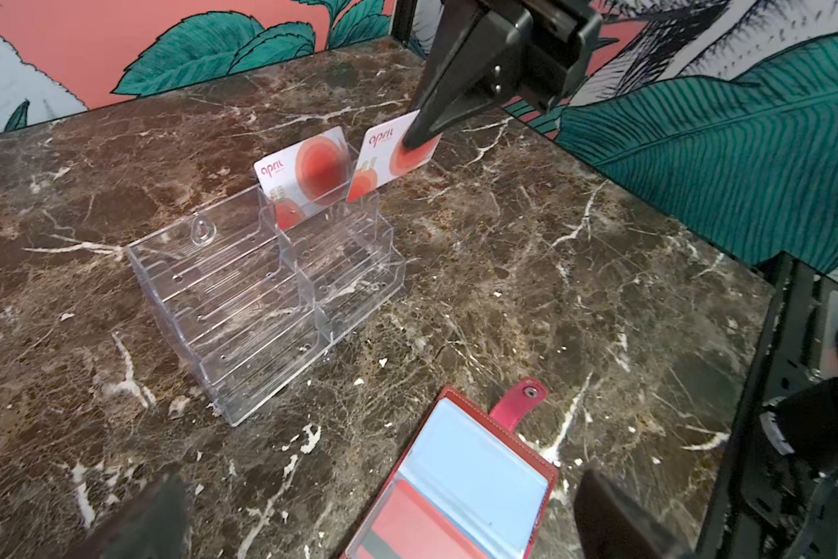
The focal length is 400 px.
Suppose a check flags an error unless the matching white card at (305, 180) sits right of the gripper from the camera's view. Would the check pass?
no
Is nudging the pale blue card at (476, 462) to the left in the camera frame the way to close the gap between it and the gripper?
yes
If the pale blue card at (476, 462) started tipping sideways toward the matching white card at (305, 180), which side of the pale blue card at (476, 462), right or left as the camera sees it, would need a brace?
left
